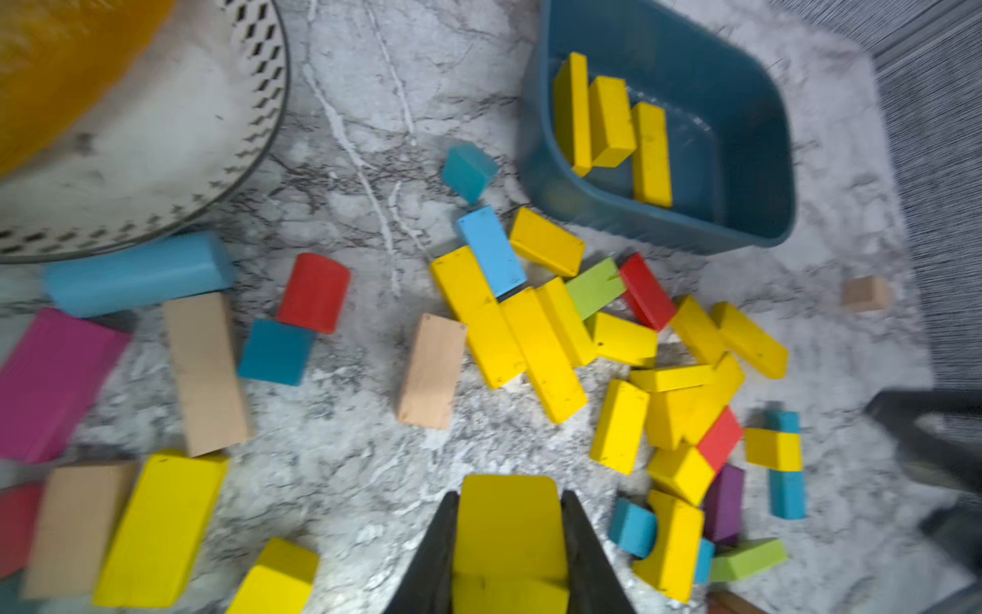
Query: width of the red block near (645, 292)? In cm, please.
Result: 3.1 cm
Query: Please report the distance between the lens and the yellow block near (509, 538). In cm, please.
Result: 7.6 cm
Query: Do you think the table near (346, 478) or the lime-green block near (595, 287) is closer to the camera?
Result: the table
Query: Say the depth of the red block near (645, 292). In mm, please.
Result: 279 mm
